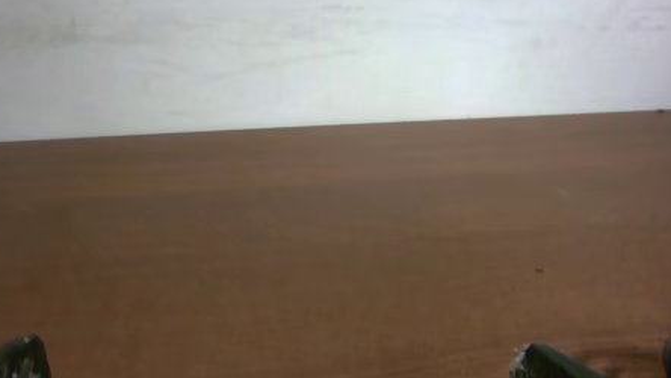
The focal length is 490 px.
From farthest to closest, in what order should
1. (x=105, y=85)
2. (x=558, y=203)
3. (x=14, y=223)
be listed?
(x=105, y=85), (x=558, y=203), (x=14, y=223)

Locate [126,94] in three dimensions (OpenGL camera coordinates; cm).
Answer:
(-25.2, 11.4, -56.9)

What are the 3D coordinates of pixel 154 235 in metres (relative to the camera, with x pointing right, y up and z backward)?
(-0.157, -0.040, -0.412)

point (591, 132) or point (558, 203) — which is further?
point (591, 132)

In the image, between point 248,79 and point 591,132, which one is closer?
point 248,79

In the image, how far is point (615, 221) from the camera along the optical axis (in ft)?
1.53

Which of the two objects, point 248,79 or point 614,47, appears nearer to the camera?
point 248,79

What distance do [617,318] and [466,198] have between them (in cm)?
17.1

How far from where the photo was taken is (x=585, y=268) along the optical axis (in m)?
0.40

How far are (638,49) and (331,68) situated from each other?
0.41 m

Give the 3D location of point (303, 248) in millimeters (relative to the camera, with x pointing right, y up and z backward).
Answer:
(-28, -50, -409)

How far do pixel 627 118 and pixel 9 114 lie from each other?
795mm

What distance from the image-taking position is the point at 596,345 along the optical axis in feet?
1.09

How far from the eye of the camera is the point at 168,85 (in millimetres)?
575

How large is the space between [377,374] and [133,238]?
0.776 ft

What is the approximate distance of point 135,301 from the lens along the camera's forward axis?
34.1cm

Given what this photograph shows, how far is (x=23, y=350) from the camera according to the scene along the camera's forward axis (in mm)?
81

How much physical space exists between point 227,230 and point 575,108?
527 mm

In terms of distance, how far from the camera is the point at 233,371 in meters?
0.30

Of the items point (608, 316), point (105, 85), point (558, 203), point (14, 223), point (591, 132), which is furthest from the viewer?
point (591, 132)

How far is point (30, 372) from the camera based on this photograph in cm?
8.3

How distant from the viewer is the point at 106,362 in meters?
0.29

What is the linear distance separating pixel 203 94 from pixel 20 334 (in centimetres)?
35.5
